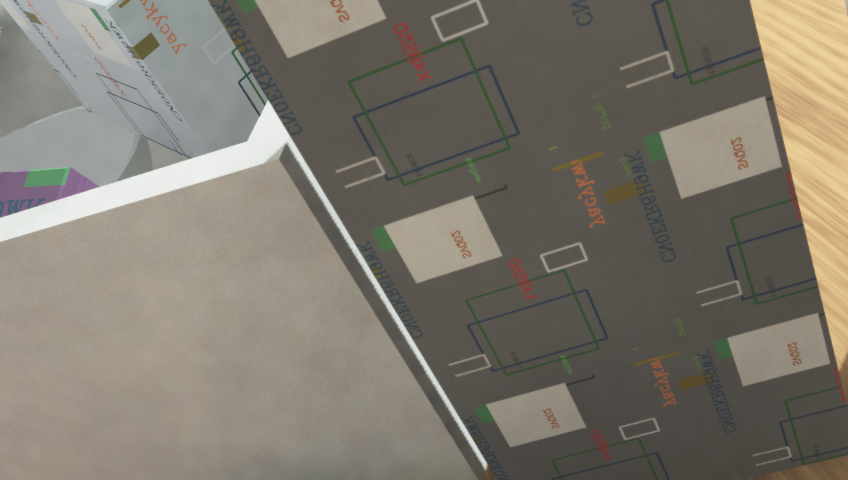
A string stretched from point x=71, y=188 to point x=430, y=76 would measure 16.6 cm.
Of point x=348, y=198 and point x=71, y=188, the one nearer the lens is point x=348, y=198.
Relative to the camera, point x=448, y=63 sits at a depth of 16.7 cm.
